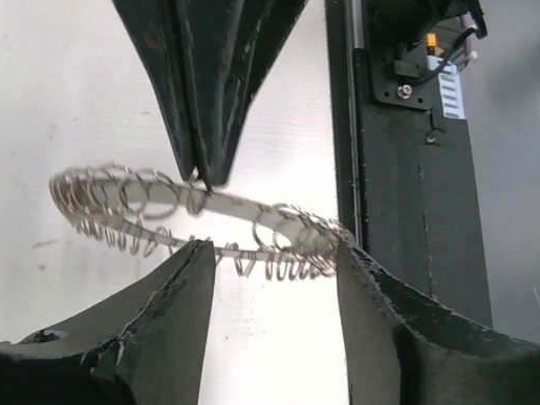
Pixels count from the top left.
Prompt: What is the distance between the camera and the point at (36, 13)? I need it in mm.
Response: 364

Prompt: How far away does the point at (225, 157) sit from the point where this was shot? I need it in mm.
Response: 151

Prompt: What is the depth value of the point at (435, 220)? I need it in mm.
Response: 433

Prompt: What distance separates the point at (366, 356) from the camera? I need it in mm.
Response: 107

